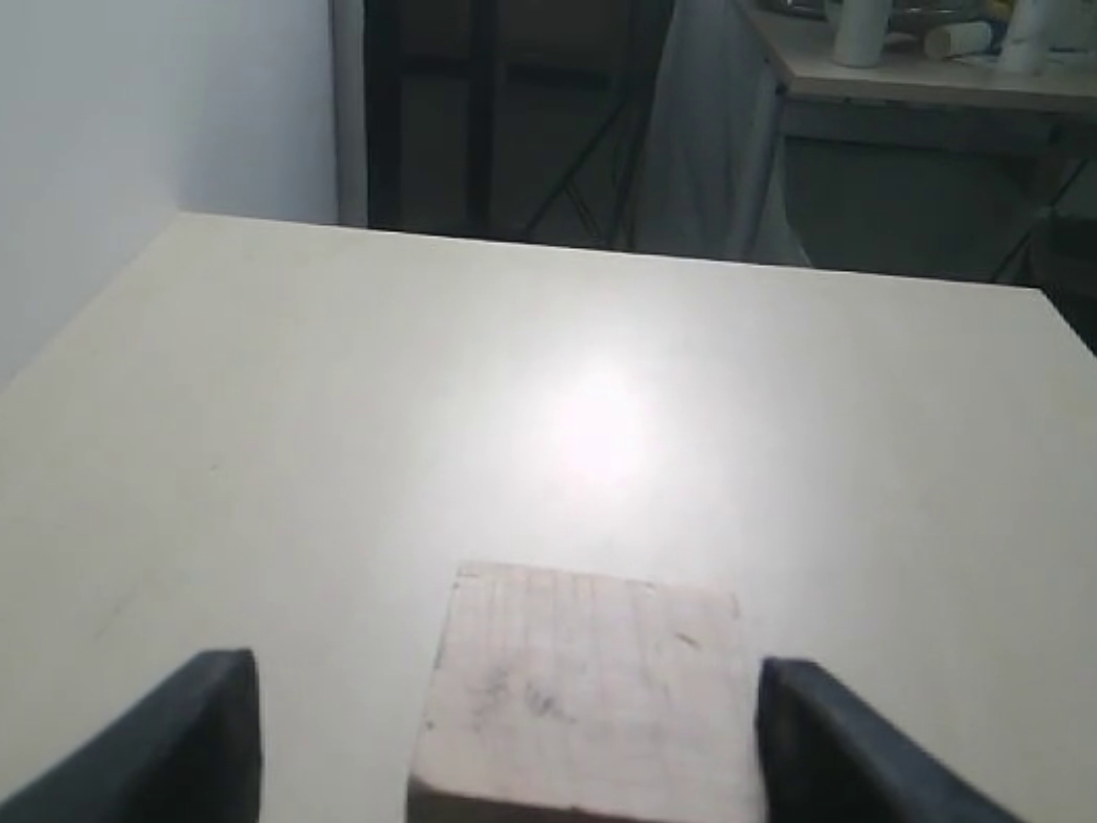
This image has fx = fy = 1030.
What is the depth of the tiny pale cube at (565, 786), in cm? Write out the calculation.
Actual size ≈ 3.7 cm
Endpoints: (408, 781), (761, 794)
Size in pixels = √((761 − 408)² + (794 − 781)²) = 353 px
Distance from the camera = focal length × actual size / size in pixels = 1030 × 3.7 / 353 = 10.8 cm
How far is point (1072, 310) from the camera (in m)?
1.938
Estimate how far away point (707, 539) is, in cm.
52.3
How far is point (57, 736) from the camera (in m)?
0.390
